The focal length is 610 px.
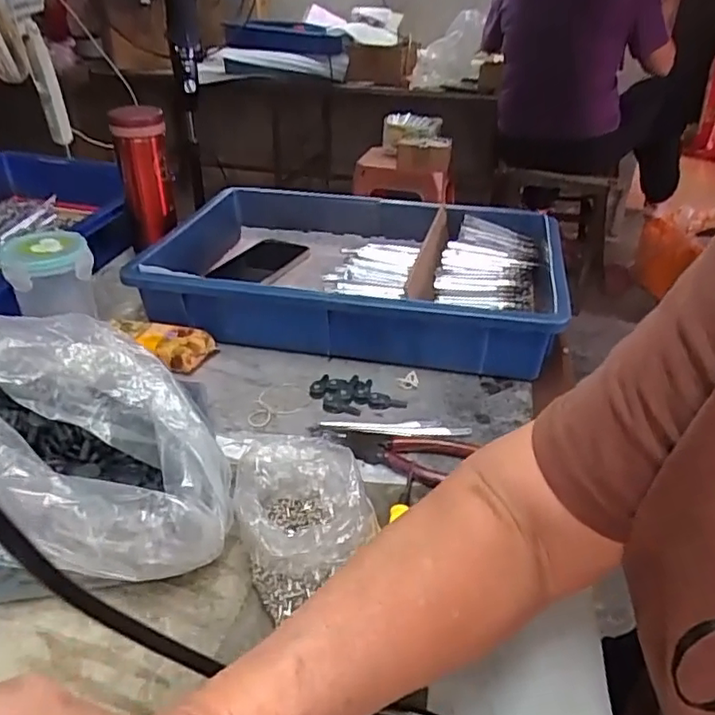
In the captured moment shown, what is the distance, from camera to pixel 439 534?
0.275 metres

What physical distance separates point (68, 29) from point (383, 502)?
197.2 cm

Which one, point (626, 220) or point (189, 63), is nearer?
point (189, 63)

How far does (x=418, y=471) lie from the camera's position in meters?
0.458

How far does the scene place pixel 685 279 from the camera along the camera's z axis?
0.252m

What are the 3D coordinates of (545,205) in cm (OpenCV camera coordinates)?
(58.0, -47.0, 187.0)

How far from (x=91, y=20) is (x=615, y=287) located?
1.738 metres

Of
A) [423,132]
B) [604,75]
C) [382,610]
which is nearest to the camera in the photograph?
[382,610]

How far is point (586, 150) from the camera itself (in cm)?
144.7

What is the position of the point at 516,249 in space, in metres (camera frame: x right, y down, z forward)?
(0.177, -0.120, 0.675)

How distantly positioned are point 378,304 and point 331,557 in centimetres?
24.9

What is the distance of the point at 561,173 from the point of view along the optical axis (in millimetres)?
1488

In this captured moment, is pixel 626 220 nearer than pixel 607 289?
No

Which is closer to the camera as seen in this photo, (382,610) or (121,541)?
(382,610)

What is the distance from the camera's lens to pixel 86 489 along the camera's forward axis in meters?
0.376

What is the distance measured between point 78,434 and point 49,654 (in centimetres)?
15.6

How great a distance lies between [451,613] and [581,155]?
1.428 metres

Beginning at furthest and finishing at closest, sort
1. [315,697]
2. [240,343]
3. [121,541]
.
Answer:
1. [240,343]
2. [121,541]
3. [315,697]

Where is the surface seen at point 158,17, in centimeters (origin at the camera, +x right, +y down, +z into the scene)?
(-51.9, -88.7, 158.4)

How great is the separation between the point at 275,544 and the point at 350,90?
62.92 inches

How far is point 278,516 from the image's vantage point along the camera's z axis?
1.377 feet

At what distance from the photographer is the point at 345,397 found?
1.762 ft

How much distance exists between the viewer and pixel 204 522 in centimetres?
36.7
